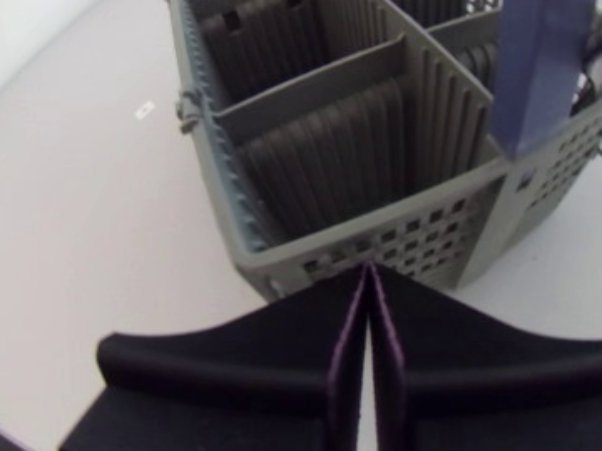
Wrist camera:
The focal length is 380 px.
Relative to the camera, is the spot at (84, 346) farther off than the spot at (124, 171)? Yes or no?
Answer: no
Of the spot at (102, 296) and the spot at (66, 5), which is a longer way from the camera?
Answer: The spot at (66, 5) is the more distant one.
Say the depth of the spot at (104, 106). Roughly is fine.
Answer: Around 0.33 m.
Camera-to-spot at (265, 411) range? Roughly is fine.
Answer: About 0.04 m from the camera.
